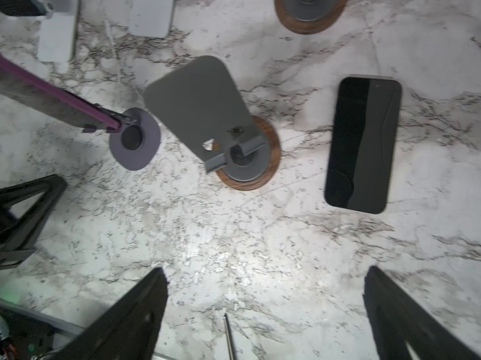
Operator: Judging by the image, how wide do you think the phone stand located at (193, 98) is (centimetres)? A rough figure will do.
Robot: About 7 centimeters
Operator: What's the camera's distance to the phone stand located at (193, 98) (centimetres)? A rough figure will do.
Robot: About 17 centimeters
